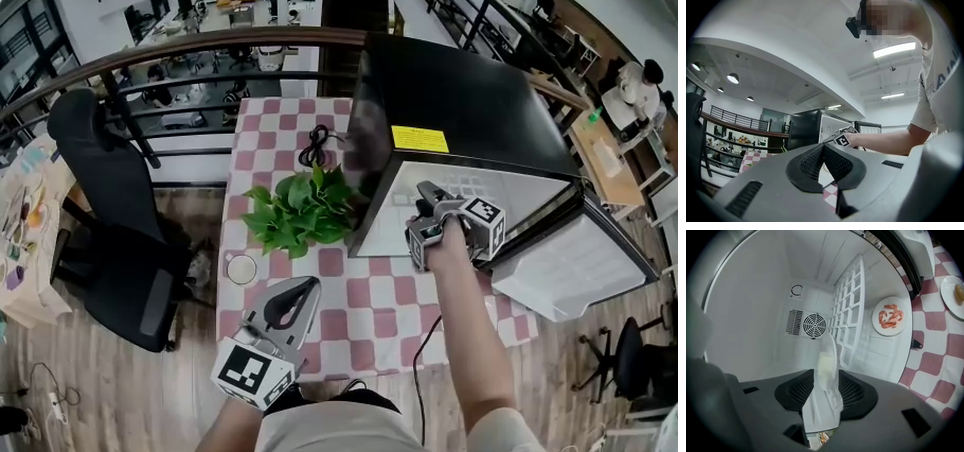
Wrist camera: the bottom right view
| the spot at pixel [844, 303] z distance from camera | 13.7 cm |
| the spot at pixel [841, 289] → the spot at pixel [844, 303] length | 6.8 cm |
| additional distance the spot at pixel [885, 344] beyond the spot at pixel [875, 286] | 4.4 cm |
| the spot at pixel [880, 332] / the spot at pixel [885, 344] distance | 4.6 cm |
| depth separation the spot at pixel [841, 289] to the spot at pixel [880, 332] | 5.0 cm |
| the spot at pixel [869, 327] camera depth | 28.5 cm |
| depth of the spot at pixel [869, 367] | 25.1 cm |
